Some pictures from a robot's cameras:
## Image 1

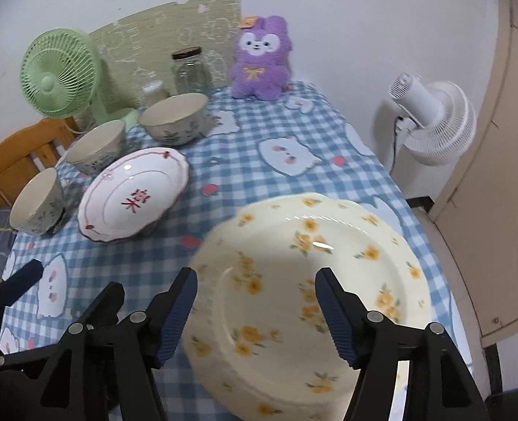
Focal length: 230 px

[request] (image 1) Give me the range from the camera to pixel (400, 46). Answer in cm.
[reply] 46.5 centimetres.
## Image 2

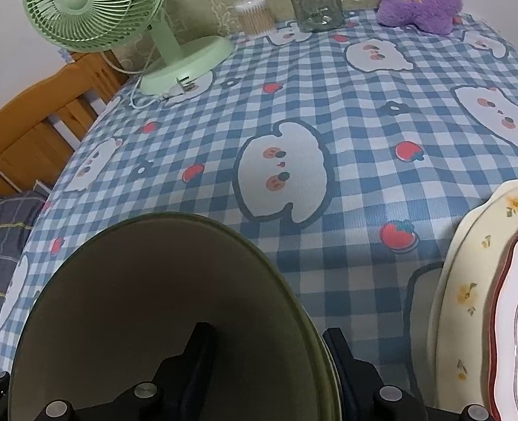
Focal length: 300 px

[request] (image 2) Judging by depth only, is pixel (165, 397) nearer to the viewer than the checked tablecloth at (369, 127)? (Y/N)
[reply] Y.
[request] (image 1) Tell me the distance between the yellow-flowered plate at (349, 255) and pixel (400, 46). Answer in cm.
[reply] 71.9 centimetres.
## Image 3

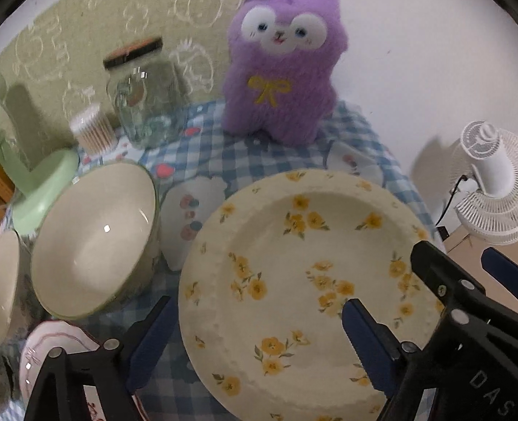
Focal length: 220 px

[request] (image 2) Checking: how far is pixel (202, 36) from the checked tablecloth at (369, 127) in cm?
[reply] 44.6 centimetres.
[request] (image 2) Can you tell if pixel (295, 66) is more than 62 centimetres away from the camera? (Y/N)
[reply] N.
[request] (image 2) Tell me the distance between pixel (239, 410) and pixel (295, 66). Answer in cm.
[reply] 37.3 centimetres.
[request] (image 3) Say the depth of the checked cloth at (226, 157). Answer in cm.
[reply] 24.4 centimetres.
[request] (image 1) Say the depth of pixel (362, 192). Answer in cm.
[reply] 27.8 centimetres.
